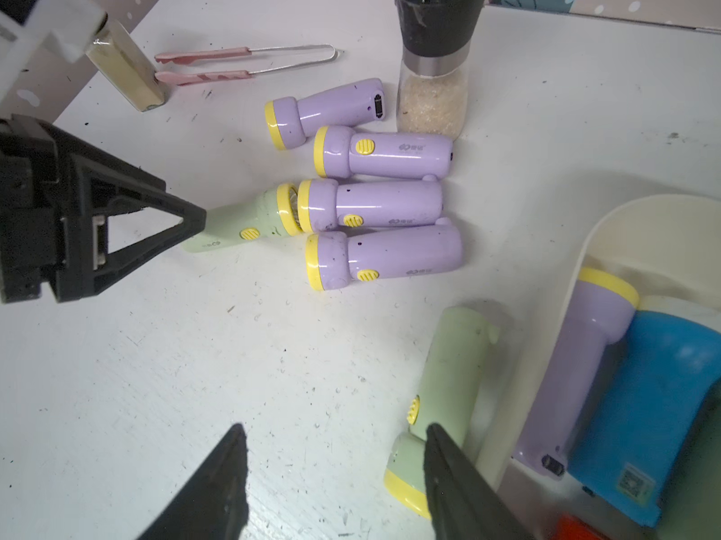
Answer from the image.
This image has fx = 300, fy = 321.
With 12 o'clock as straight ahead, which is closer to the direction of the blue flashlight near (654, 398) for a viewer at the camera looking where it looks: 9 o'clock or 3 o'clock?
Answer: 3 o'clock.
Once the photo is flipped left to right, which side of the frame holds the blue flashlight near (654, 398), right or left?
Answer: Left.
